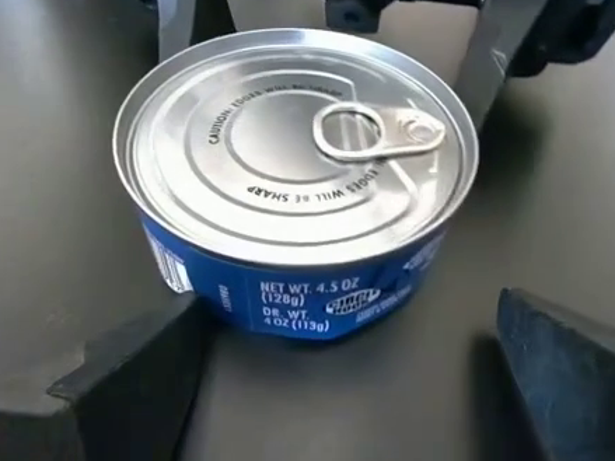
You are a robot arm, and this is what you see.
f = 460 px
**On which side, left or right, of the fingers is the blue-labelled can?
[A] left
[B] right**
A

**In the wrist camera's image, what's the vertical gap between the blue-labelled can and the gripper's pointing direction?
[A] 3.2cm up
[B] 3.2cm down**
A

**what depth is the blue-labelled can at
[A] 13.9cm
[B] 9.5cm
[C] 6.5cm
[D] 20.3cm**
B

